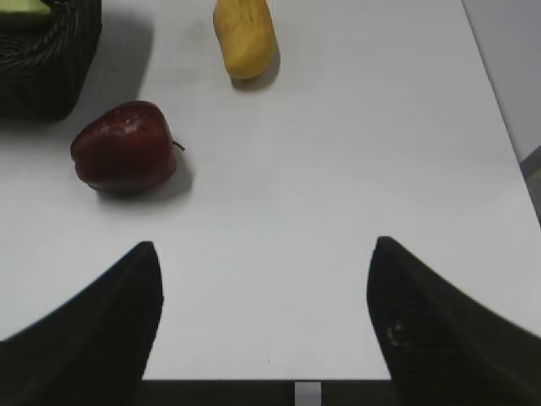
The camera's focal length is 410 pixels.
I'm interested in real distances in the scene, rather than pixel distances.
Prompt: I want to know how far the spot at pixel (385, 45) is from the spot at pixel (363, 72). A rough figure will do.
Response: Roughly 0.05 m.

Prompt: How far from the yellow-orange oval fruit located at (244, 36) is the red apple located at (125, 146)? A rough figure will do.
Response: The distance is about 0.16 m.

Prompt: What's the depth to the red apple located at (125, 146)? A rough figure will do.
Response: Roughly 0.31 m from the viewpoint.

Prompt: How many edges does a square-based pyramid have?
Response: Eight edges

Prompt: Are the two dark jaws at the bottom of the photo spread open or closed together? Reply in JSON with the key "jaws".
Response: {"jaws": "open"}

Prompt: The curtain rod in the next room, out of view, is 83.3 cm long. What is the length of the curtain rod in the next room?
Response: 83.3 cm

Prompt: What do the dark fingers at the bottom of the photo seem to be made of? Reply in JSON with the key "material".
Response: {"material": "black plastic or rubber"}

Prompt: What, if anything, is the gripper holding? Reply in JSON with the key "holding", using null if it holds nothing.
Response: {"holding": null}

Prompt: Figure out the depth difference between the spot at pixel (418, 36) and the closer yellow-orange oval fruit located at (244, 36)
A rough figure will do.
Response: 0.07 m more distance.

